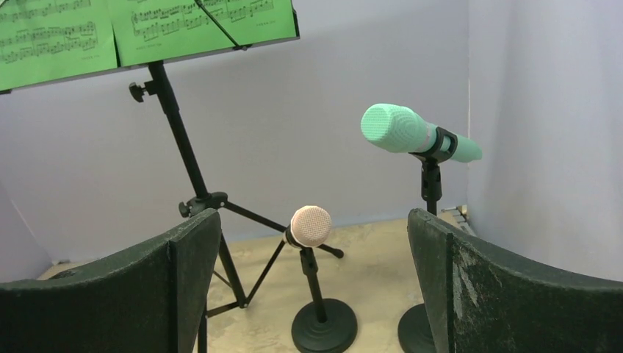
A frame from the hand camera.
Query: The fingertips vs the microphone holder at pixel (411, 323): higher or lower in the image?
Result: Higher.
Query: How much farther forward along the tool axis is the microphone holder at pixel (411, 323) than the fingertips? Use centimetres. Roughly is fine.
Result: About 6 cm.
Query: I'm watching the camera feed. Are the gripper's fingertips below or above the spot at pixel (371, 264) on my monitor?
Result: Above.
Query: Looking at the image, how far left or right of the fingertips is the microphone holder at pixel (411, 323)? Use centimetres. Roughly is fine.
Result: Right 15 cm.
